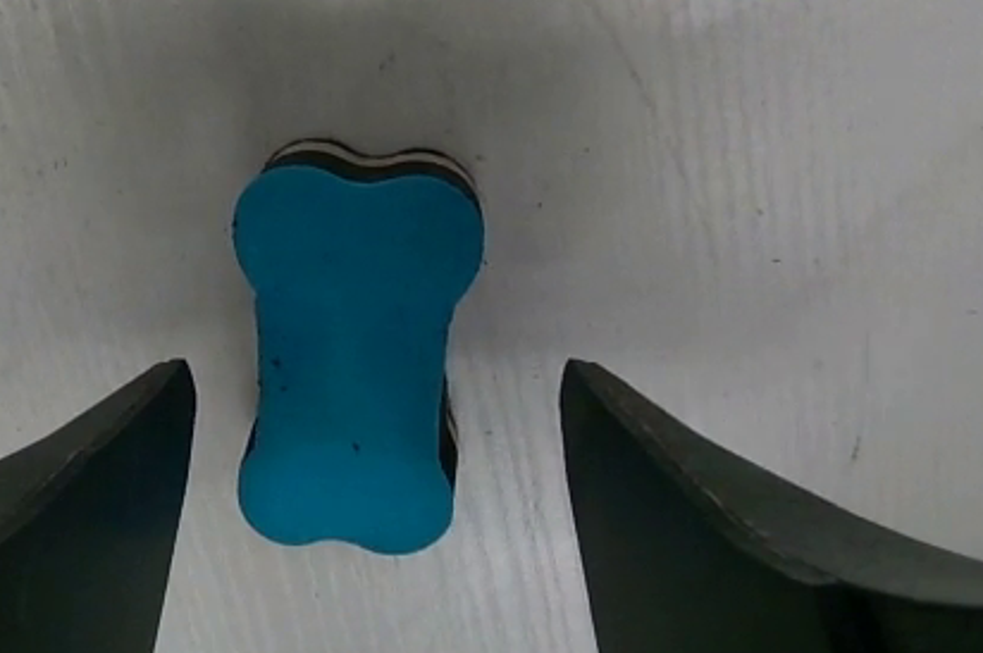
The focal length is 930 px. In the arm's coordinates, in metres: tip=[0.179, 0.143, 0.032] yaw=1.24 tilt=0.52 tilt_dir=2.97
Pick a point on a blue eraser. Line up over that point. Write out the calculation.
Blue eraser: at (349, 353)
Where the gripper would land: (377, 374)
Gap right in the image ~ -0.004 m
Gap up in the image ~ 0.004 m
Image right, in the arm's axes = (cos(yaw), sin(yaw)) = (cos(1.24), sin(1.24)) = (0.325, 0.946)
Image up, in the arm's axes = (-sin(yaw), cos(yaw)) = (-0.946, 0.325)
Move = gap right * image right + gap up * image up = -0.004 * (0.325, 0.946) + 0.004 * (-0.946, 0.325) = (-0.005, -0.002) m
Target = tip + move = (0.179, 0.143) + (-0.005, -0.002) = (0.174, 0.141) m
Distance to move = sqrt((-0.005)**2 + (-0.002)**2) = 0.005 m
Lined up to begin with (within 0.02 m)? 0.005 < 0.02, so yes
